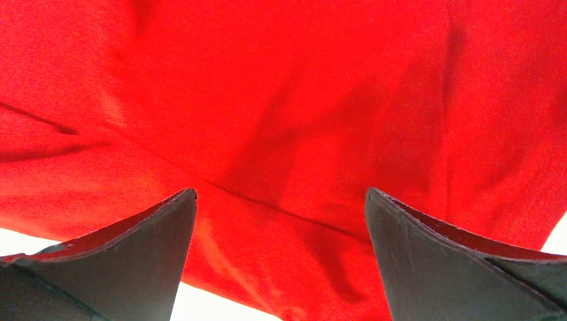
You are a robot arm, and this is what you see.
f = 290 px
Operator: Say the depth of the point at (133, 173).
A. 17.3 cm B. 8.1 cm
Robot: A.
Operator: Say which is nearer to the lens: the point at (323, 114) or the point at (255, 279).
A. the point at (323, 114) B. the point at (255, 279)
Robot: A.
Operator: Estimate how far from the lens the point at (513, 148) is.
A. 25.4 cm B. 14.4 cm
Robot: B.
